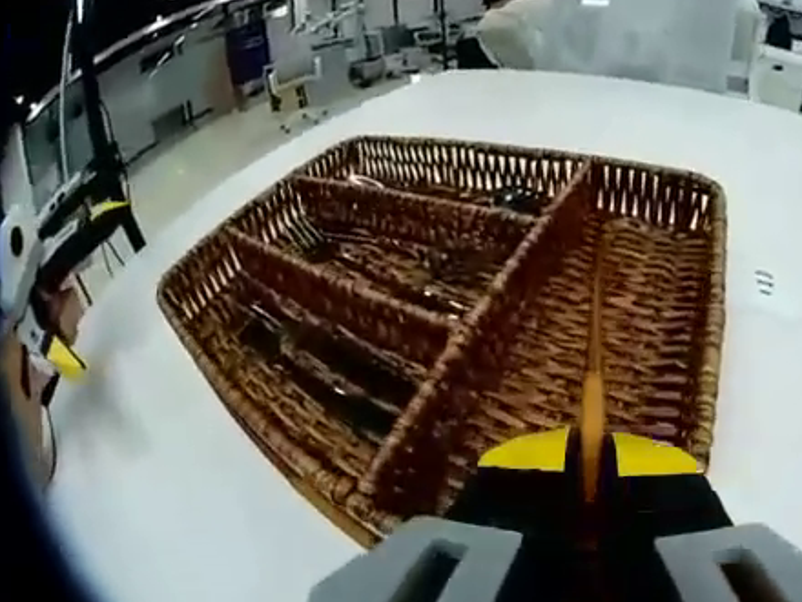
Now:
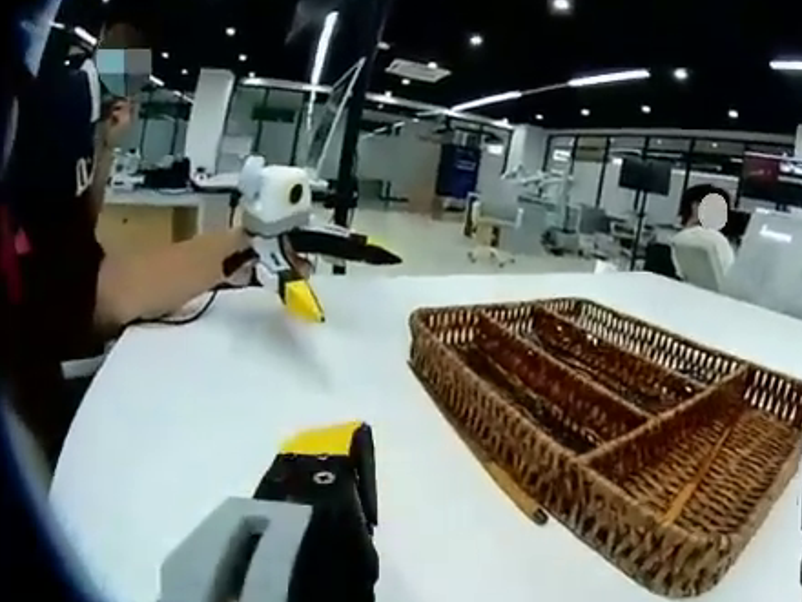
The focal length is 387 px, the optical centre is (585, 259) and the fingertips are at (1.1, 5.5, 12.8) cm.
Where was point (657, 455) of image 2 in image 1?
[491, 363]
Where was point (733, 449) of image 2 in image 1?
[607, 302]
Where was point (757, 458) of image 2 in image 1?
[645, 308]
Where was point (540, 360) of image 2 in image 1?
[298, 274]
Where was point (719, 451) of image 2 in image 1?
[598, 309]
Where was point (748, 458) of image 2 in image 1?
[633, 312]
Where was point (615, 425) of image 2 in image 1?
[415, 341]
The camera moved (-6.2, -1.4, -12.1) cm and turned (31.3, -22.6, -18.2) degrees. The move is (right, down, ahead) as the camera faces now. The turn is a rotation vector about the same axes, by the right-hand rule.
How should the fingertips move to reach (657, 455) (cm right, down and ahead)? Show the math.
Same point in image 1: (491, 363)
Lens distortion: too large to triangulate
Depth by eye ≈ 25.7 cm
Right of the camera ≈ 5.3 cm
Down from the camera ≈ 14.5 cm
From the fingertips = (right, down, depth) - fingertips = (5.3, 14.5, 25.7) - (1.1, 5.5, 12.8) = (4.2, 9.0, 12.9) cm
Between the fingers? no
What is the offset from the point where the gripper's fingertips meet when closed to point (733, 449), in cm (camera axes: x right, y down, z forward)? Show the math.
Same point in image 1: (607, 302)
Lens distortion: too large to triangulate
Depth by eye ≈ 27.8 cm
Right of the camera ≈ 12.4 cm
Down from the camera ≈ 15.9 cm
From the fingertips = (right, down, depth) - fingertips = (12.4, 15.9, 27.8) - (1.1, 5.5, 12.8) = (11.3, 10.4, 15.0) cm
Between the fingers? no
